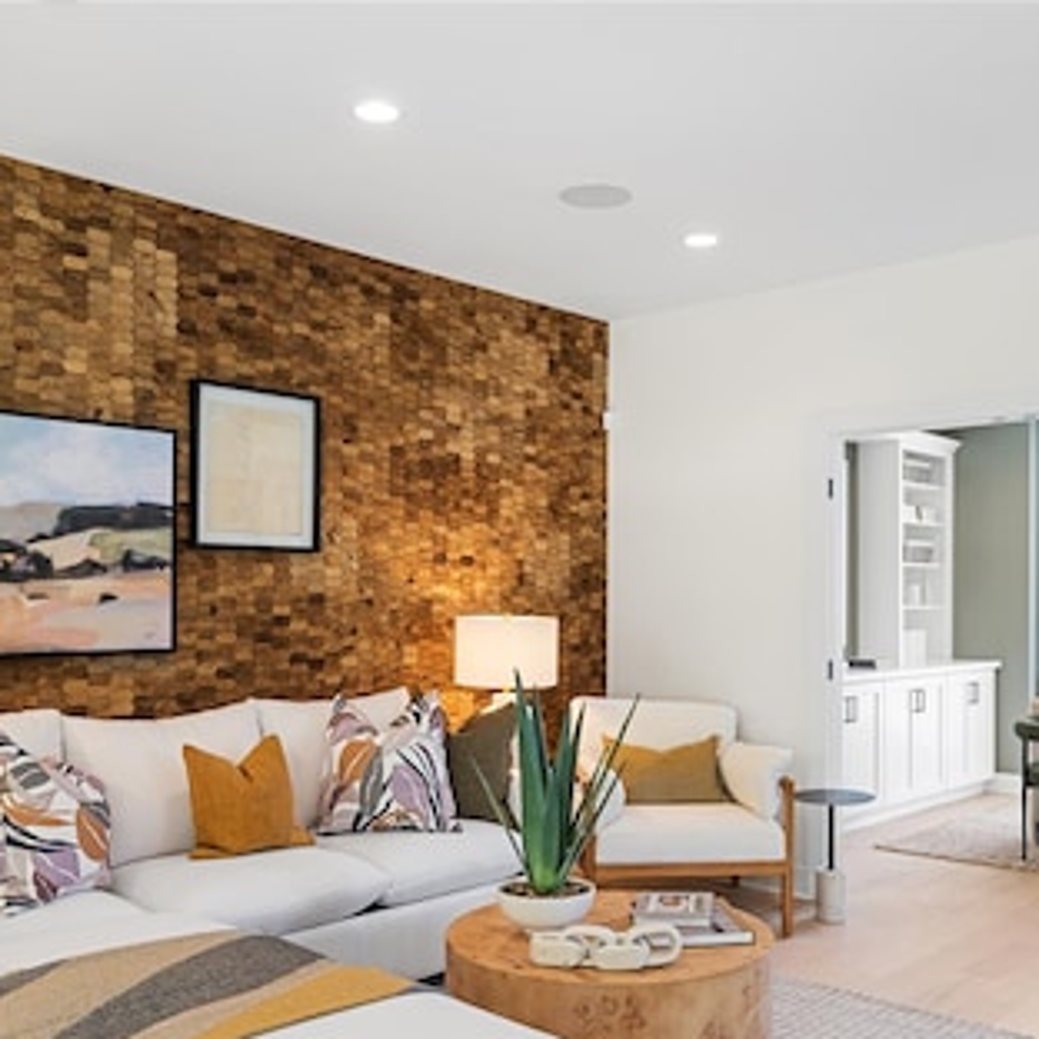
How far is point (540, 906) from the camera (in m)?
3.04
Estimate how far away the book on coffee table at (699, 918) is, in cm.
318.4
